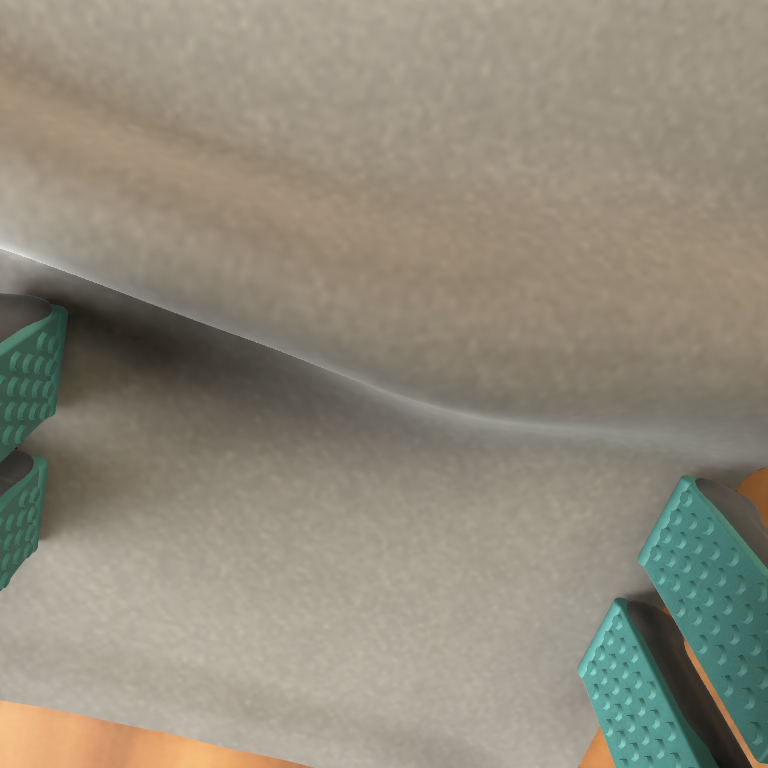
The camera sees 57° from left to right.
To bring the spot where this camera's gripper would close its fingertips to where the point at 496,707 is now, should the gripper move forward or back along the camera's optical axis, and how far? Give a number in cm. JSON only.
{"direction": "forward", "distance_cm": 2.1}

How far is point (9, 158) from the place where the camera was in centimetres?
9.0

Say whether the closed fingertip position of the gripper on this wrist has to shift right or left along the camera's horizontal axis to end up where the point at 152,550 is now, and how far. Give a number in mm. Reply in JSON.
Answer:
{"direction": "left", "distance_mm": 39}

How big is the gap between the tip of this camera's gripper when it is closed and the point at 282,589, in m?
0.024

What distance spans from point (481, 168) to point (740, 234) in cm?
4.2

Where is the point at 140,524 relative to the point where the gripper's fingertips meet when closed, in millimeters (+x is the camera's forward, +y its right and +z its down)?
(0, -41, 3)

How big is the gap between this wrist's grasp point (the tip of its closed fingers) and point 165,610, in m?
0.046

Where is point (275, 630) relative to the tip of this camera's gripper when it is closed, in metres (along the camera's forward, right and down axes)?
(0.011, -0.017, 0.027)

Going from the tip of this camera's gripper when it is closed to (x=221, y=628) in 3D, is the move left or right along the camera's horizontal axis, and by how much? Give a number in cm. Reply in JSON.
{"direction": "left", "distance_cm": 2.8}

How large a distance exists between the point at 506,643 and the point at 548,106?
105 mm

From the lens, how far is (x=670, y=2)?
100mm

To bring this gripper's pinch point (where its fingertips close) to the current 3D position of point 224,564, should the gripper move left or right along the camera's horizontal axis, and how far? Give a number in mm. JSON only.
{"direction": "left", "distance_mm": 26}

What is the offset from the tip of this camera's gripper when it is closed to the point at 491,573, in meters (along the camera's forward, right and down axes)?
(0.006, 0.027, 0.014)

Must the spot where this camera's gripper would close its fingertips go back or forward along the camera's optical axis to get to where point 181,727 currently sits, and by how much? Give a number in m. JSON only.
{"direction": "forward", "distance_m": 0.020}

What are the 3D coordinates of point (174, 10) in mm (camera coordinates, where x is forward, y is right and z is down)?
(100, -30, -53)

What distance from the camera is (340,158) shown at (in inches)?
4.21

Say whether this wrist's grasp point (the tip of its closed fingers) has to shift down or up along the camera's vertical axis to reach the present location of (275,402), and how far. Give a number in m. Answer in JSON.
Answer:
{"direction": "up", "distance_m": 0.021}

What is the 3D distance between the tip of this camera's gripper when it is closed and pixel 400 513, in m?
0.009

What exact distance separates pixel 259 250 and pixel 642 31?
0.210 feet

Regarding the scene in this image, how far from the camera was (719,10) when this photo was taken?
0.101 m
